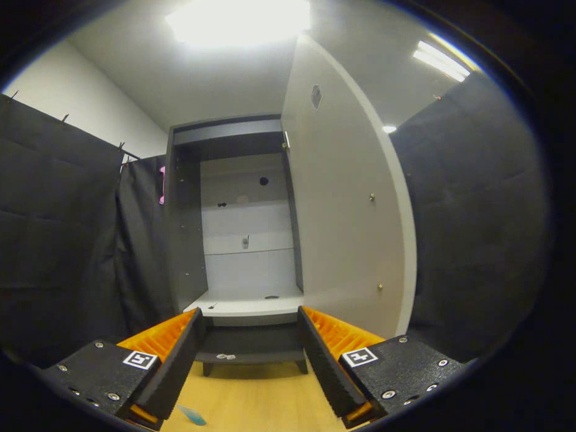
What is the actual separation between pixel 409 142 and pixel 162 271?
162.2cm

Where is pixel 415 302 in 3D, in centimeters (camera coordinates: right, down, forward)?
(72.5, 51.0, 84.0)

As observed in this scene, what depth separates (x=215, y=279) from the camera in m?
0.697

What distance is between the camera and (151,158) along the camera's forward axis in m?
1.192

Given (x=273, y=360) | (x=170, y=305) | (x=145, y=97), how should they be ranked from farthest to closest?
(x=145, y=97), (x=170, y=305), (x=273, y=360)

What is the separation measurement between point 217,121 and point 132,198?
955 millimetres

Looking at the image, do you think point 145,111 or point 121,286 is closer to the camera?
point 121,286

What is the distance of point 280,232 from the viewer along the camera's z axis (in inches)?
30.07

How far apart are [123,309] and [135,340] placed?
46.61 inches

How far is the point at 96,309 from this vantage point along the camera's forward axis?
0.557 m

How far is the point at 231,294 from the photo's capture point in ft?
2.041

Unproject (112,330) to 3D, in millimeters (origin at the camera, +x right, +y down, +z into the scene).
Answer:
(-899, 704, 584)

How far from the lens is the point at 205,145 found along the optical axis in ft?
1.893

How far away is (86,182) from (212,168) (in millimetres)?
838

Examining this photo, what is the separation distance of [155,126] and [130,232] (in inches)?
81.87

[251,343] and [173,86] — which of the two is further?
[173,86]

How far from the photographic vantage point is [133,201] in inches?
40.41

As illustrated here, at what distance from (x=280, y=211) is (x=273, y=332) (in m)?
0.528

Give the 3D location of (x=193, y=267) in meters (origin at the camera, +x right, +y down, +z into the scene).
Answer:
(-0.298, 0.190, 0.573)

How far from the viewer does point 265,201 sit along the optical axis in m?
0.786

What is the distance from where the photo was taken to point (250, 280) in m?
0.712

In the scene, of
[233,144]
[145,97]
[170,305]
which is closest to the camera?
[233,144]

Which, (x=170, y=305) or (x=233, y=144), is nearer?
(x=233, y=144)
